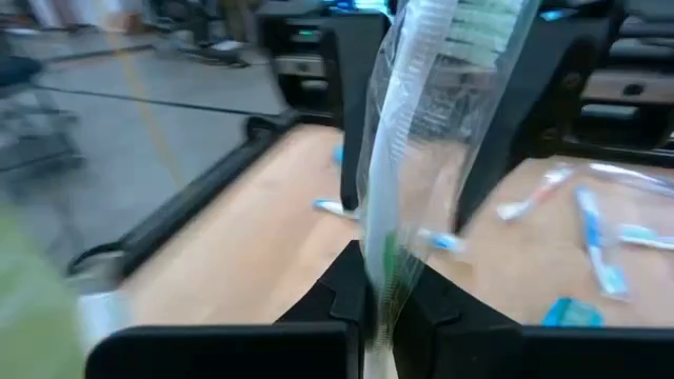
Measured from the camera, the spot at <508, 299> is 32.5 centimeters away.
Seen from the camera, the spot at <305, 99> lies at a depth of 19.2 centimeters.
The depth at the spot at <187, 46> is 439.9 centimeters.
The spot at <152, 292> appears at a camera distance of 35.0 centimeters.
